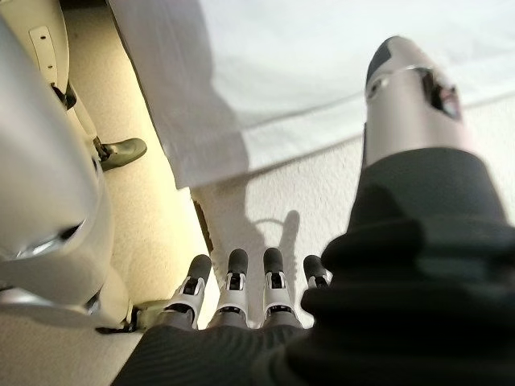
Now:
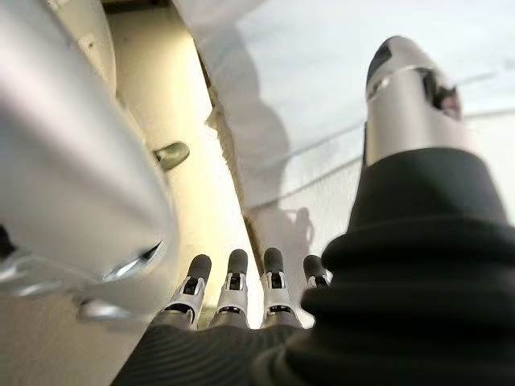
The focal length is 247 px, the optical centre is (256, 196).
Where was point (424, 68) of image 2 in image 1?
on the gripper
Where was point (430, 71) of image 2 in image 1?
on the gripper
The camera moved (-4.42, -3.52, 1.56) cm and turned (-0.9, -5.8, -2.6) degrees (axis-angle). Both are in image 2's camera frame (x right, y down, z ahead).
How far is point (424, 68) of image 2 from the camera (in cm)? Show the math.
Match in image 1: it moves with the camera, so can't triangulate
Depth ≈ 6.4 cm
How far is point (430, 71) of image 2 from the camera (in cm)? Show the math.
Match in image 1: it moves with the camera, so can't triangulate
Depth ≈ 6.4 cm
